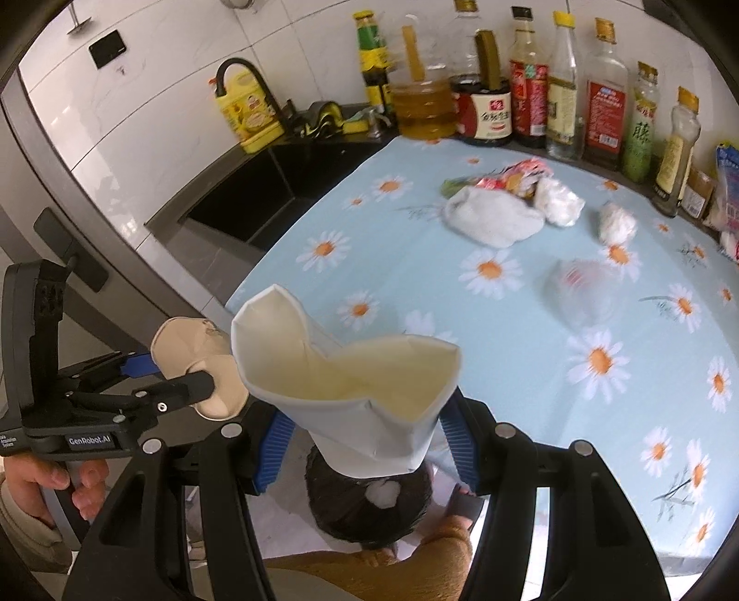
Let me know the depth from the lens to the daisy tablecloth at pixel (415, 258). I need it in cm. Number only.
27.9
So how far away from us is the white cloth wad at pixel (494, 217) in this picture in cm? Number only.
23.5
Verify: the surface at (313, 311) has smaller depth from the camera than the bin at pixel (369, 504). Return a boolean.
True
